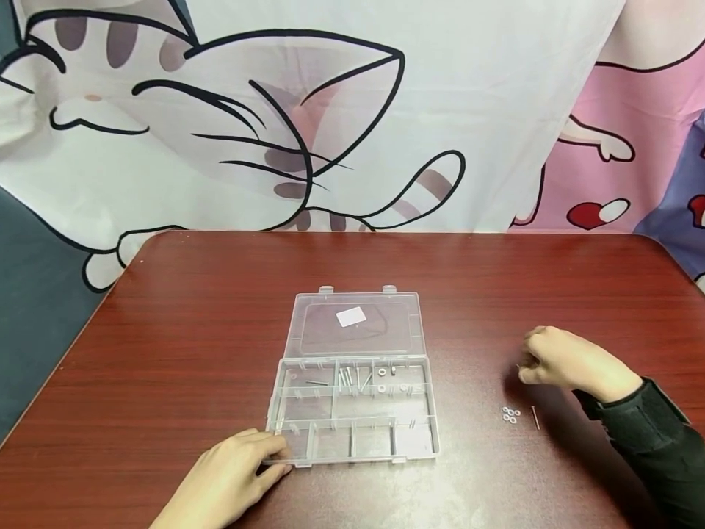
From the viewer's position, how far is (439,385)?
0.465 meters

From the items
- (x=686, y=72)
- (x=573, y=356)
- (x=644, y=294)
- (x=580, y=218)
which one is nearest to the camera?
(x=573, y=356)

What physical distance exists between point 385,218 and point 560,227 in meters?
0.353

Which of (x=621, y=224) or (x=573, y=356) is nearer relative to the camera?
(x=573, y=356)

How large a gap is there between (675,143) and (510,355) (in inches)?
17.39

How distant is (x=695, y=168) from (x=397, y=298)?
542 mm

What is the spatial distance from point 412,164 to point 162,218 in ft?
1.497

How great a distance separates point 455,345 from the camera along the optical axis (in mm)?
510

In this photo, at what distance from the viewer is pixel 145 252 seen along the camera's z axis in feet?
2.231

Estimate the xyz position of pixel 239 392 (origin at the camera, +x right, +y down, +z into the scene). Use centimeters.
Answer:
(-14.3, 18.4, 47.4)

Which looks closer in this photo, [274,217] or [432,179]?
[432,179]

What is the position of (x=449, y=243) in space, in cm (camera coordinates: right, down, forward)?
(19.8, -4.8, 69.3)

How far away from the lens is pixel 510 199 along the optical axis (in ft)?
2.015

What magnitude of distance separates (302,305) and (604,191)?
1.913 ft

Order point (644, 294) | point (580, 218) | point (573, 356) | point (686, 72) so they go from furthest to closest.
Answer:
1. point (580, 218)
2. point (644, 294)
3. point (686, 72)
4. point (573, 356)

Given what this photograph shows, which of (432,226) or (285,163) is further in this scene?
(432,226)

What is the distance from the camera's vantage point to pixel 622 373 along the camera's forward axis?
317mm

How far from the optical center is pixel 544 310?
1.752 feet

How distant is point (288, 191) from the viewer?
2.050 feet

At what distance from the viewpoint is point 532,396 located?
440mm

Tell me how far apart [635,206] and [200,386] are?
31.39 inches

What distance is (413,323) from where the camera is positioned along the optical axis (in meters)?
0.527

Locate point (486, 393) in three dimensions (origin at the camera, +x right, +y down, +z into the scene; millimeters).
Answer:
(179, 191, 449)
